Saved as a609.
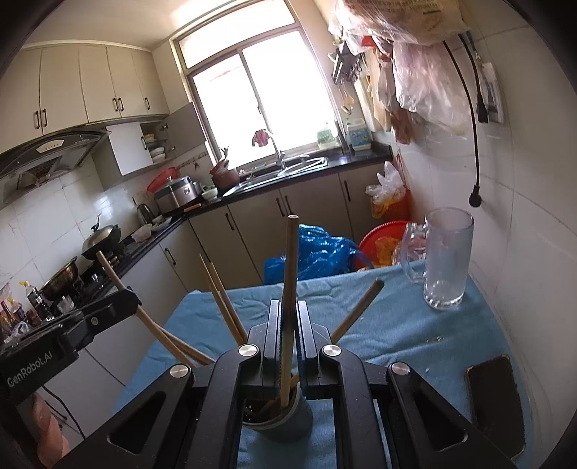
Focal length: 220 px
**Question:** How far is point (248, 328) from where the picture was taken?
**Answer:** about 0.417 metres

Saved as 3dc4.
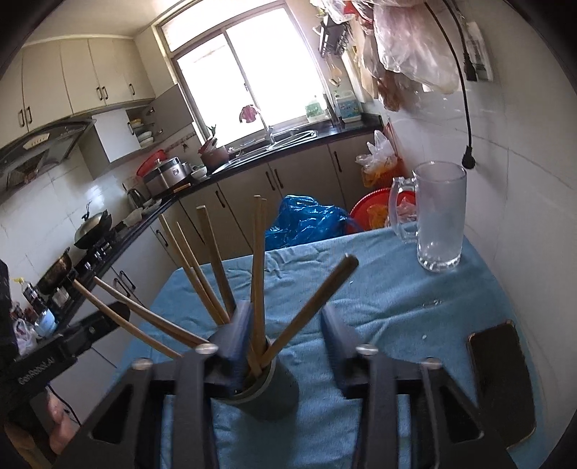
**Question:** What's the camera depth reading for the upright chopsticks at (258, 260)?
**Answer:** about 0.176 metres

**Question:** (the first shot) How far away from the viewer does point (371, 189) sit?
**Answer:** about 1.033 metres

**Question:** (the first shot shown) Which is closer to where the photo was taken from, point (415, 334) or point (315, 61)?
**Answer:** point (415, 334)

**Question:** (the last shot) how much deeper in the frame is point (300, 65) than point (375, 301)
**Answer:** about 1.029 metres

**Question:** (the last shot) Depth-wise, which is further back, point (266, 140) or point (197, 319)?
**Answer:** point (266, 140)

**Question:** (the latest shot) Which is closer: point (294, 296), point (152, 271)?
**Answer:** point (294, 296)

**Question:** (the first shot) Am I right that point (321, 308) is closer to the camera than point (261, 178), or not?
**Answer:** yes

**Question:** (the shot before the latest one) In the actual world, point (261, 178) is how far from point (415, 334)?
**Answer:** about 1.514 metres

